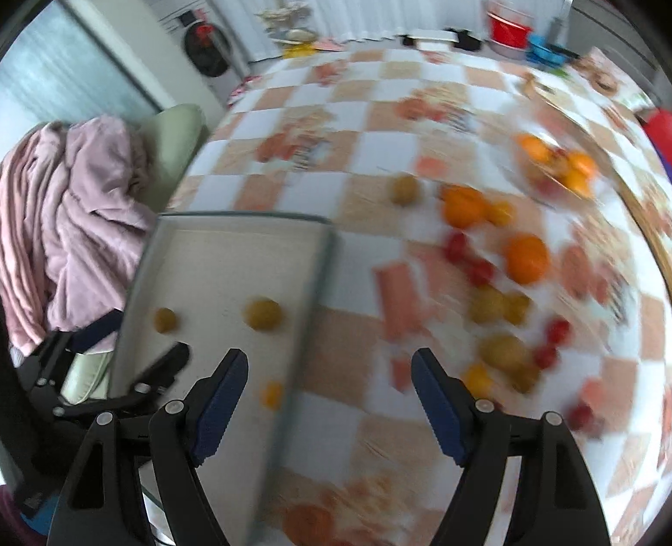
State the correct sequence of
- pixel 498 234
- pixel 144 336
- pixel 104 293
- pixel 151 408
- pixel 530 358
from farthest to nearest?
pixel 104 293
pixel 144 336
pixel 498 234
pixel 530 358
pixel 151 408

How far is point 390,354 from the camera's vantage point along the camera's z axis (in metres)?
0.177

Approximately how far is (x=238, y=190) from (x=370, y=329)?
213 millimetres

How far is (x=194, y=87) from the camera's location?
36.54 inches

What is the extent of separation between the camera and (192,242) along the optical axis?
0.262m

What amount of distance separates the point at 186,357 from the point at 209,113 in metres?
1.391

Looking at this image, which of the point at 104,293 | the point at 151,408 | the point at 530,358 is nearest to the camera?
the point at 151,408

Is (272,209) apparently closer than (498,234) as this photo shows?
No

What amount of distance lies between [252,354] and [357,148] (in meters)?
0.223

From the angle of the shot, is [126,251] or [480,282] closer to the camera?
[480,282]

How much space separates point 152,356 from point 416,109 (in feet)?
1.335

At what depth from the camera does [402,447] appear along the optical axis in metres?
0.149

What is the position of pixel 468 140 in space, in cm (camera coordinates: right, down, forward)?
(13.8, -13.9, 22.8)

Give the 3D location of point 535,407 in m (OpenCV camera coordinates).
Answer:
(0.144, 0.093, 0.132)

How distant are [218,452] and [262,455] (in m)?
0.045

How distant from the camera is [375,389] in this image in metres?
0.170

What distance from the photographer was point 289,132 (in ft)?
0.977

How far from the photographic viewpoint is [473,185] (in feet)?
0.683

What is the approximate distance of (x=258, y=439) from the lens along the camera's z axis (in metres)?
0.171

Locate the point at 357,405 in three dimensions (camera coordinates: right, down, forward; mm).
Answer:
(15, 92, 169)

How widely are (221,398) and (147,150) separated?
32.16 inches

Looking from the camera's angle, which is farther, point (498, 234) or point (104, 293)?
point (104, 293)

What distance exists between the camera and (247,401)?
18.5cm
